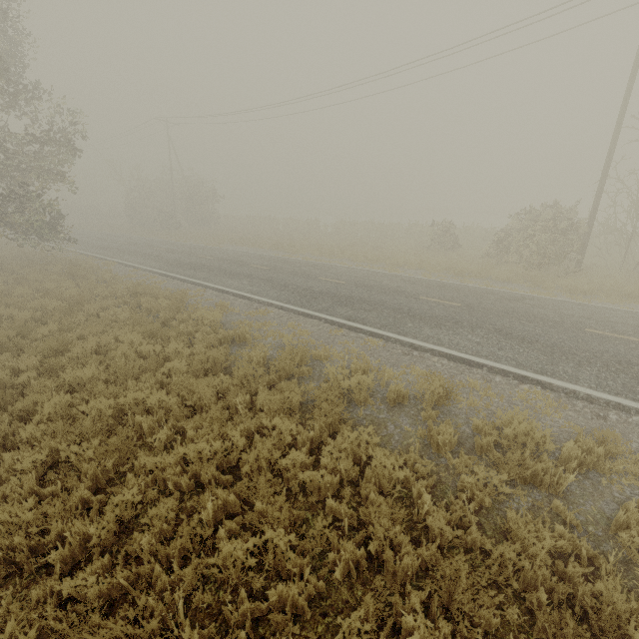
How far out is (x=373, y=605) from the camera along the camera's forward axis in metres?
3.17

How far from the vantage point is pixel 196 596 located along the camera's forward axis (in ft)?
11.1

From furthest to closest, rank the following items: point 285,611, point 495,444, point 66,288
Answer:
point 66,288
point 495,444
point 285,611

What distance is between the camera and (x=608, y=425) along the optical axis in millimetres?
5805

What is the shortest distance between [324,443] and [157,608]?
9.81 feet

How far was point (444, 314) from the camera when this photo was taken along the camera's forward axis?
10516 millimetres

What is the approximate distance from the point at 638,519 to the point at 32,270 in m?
22.7

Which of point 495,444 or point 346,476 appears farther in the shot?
point 495,444

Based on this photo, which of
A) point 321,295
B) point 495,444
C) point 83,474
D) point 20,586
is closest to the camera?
point 20,586

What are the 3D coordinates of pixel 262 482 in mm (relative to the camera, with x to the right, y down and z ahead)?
(-790, 2247, 4398)

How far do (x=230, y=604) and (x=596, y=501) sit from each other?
4.86 meters

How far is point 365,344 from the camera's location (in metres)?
8.98

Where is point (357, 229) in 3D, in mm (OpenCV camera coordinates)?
(3978, -9350, 33062)

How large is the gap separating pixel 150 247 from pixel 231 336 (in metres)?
19.5

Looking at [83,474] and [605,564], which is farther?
[83,474]

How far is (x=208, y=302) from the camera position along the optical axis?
1269cm

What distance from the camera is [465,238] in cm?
2830

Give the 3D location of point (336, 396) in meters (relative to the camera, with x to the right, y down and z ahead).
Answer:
(0.33, 1.47, 6.09)

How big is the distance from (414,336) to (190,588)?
7.34 metres

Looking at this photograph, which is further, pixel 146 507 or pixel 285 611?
pixel 146 507

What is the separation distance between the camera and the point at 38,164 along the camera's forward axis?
15.6m
